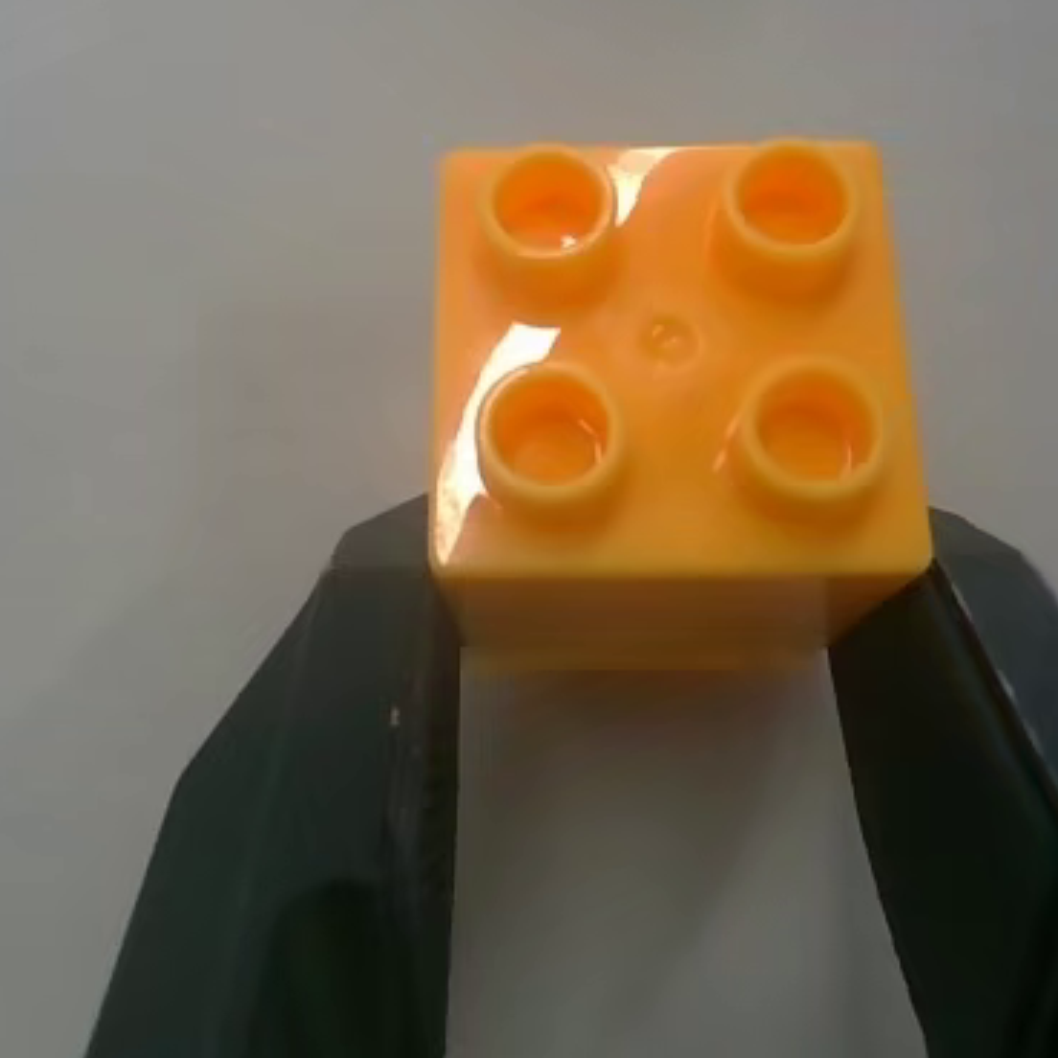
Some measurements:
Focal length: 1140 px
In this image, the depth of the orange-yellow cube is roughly 3 in.
